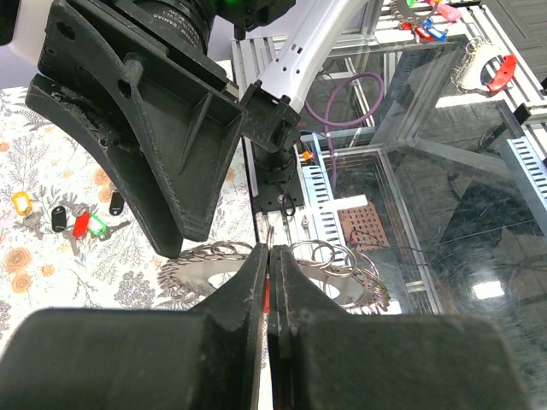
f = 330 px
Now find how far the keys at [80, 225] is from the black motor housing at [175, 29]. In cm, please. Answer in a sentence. The vector from the black motor housing at [175, 29] to the keys at [80, 225] has a length of 43.7 centimeters.
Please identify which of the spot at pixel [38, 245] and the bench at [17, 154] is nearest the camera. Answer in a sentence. Between the spot at pixel [38, 245] and the bench at [17, 154], the one that comes first in depth is the spot at pixel [38, 245].
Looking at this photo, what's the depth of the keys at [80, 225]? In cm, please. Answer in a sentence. In this image, the depth of the keys at [80, 225] is roughly 52.3 centimeters.
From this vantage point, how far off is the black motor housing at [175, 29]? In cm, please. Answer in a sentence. Seen from the camera, the black motor housing at [175, 29] lies at a depth of 19.0 centimeters.
